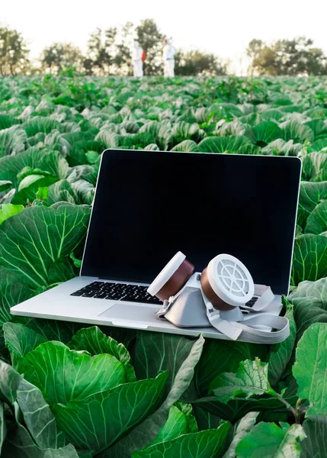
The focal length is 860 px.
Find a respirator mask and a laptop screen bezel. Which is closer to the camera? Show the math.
Respirator mask: at (218, 300), depth ≈ 112.4 cm
Laptop screen bezel: at (185, 155), depth ≈ 145.1 cm
Comparison: 112.4 < 145.1
Answer: respirator mask
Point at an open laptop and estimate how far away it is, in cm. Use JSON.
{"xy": [171, 225], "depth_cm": 142.5}
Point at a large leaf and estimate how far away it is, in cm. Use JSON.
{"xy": [161, 412], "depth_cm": 104.7}
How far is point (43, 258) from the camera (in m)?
1.457
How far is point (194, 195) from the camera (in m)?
1.430
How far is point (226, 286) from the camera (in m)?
1.128
